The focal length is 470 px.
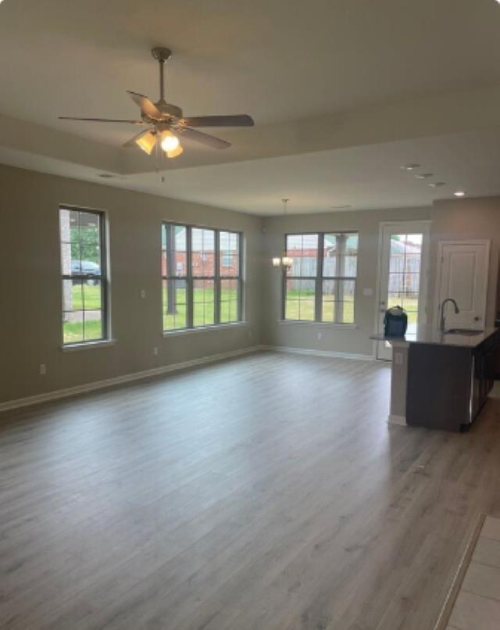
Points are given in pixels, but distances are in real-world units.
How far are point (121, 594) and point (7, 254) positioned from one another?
4021 millimetres

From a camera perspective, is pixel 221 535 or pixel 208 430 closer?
pixel 221 535

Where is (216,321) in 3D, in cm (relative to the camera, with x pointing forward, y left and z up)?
(838, 61, -12)

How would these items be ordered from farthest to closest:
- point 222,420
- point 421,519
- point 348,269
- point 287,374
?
point 348,269 > point 287,374 > point 222,420 > point 421,519

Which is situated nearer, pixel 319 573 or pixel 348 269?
pixel 319 573

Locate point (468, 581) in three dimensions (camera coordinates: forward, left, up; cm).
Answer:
(223, -104, -127)

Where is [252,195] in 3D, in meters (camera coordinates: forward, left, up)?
(6.71, -0.04, 1.70)

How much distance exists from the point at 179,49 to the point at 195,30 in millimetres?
266

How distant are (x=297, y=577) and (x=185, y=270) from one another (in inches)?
227

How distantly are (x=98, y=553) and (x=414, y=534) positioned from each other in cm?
178

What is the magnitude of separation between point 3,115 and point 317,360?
19.4 feet

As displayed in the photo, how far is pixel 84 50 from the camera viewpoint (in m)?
3.00

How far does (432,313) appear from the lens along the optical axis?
23.0 feet

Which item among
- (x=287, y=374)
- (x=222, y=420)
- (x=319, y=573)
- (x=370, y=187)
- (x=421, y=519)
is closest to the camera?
(x=319, y=573)

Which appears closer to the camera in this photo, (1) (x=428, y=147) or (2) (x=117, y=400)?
(1) (x=428, y=147)

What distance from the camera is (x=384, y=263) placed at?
8086 millimetres

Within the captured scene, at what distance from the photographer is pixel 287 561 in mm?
2457

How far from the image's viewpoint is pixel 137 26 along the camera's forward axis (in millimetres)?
2695

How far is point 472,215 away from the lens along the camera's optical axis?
22.0 ft

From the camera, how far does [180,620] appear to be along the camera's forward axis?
2.03 metres

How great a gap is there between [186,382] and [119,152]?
3.06 metres

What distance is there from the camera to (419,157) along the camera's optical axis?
4.39m

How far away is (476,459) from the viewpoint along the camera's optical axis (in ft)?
12.6
